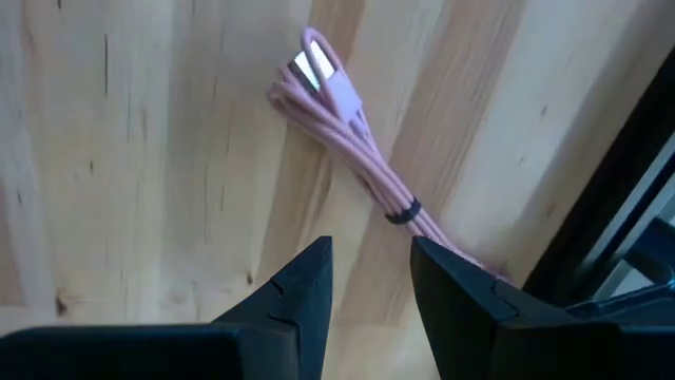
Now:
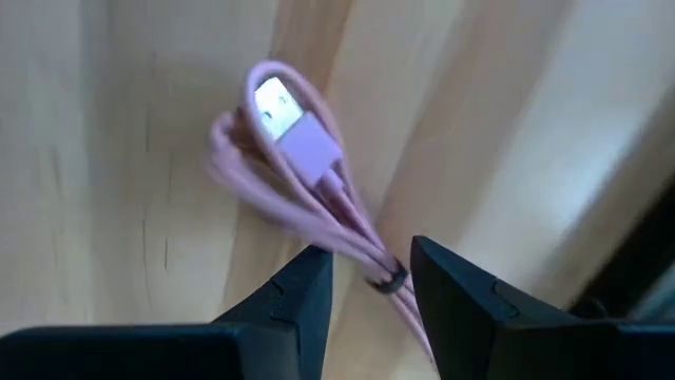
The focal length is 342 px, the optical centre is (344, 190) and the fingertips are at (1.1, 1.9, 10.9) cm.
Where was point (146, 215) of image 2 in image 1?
[208, 161]
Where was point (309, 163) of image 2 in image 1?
[342, 105]
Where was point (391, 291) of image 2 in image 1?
[407, 220]
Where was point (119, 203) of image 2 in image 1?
[189, 150]
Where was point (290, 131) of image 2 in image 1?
[328, 82]
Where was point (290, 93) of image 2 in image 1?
[325, 55]
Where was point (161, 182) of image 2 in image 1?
[223, 128]
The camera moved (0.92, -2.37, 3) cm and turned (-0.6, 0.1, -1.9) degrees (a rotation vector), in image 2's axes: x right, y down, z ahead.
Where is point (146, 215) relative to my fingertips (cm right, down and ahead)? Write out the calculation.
Match in image 1: (208, 161)
Lens distortion: small
Without the rotation = (208, 161) rotated by (0.6, -0.1, 1.9) degrees = (208, 153)
Disparity in x = 208 - 146 = 62 px
Pixels from centre = 208 - 344 = -136 px
Depth = (focal length · move right - pixels from centre · move ahead) / disparity = (342 · 0.92 - (-136) · 3) / 62 = (314.64 - (-408)) / 62 = 722.64 / 62 = 11.7 cm
Right of the camera = (x - centre x) · depth / focal length = (146 - 344) · 11.7 / 342 = -6.8 cm
Down from the camera = (y - centre y) · depth / focal length = (215 - 190) · 11.7 / 342 = 0.9 cm
From the fingertips = (right, down, depth) - fingertips = (-6.8, 0.9, 11.7) - (1.1, 1.9, 10.9) = (-7.9, -1.0, 0.8) cm
Between the fingers? no
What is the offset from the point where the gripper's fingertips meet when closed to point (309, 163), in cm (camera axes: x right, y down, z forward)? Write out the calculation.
Match in image 1: (342, 105)
Lens distortion: small
Without the rotation = (342, 105) rotated by (0.6, -0.1, 1.9) degrees = (344, 101)
Disparity in y = 101 - 163 = -62 px
Pixels from centre = 101 - 190 = -89 px
Depth = (focal length · move down - pixels from centre · move ahead) / disparity = (342 · (-2.37) - (-89) · 3) / (-62) = (-810.54 - (-267)) / (-62) = -543.54 / (-62) = 8.8 cm
Right of the camera = (x - centre x) · depth / focal length = (309 - 344) · 8.8 / 342 = -0.9 cm
Down from the camera = (y - centre y) · depth / focal length = (163 - 190) · 8.8 / 342 = -0.7 cm
From the fingertips = (right, down, depth) - fingertips = (-0.9, -0.7, 8.8) - (1.1, 1.9, 10.9) = (-2.0, -2.6, -2.1) cm
Between the fingers? no
